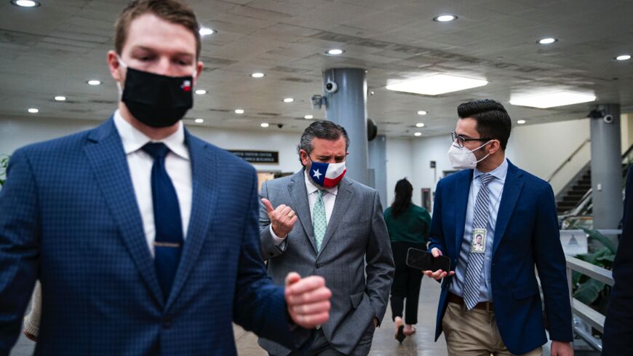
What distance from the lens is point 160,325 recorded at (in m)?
1.54

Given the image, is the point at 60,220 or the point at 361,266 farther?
the point at 361,266

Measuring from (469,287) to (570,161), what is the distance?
23.7 m

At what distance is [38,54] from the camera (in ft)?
35.8

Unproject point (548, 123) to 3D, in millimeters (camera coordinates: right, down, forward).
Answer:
(9169, -2152, 25734)

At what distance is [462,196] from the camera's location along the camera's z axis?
3.57 meters

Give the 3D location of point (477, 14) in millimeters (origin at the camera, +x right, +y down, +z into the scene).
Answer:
(2208, -2242, 8938)

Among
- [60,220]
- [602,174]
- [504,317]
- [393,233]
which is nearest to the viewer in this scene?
[60,220]

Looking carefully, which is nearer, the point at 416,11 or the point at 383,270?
the point at 383,270

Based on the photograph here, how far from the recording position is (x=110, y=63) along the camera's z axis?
67.2 inches

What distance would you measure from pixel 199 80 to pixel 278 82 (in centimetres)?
171

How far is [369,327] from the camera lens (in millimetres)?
3488

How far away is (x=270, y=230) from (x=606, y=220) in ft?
57.3

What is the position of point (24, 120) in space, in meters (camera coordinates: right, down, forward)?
(-8.89, -1.75, 19.86)

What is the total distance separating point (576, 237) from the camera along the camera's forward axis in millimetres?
12102

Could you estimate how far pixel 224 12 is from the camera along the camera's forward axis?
854 cm

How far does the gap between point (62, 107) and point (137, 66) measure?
1776 centimetres

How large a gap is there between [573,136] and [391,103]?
11126 millimetres

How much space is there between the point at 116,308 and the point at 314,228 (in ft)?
6.93

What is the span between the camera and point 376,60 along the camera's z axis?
12.0 m

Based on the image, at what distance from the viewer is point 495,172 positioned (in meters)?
3.59

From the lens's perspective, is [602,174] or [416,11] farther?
[602,174]

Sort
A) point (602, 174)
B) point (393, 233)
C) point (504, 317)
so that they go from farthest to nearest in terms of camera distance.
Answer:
point (602, 174) > point (393, 233) > point (504, 317)
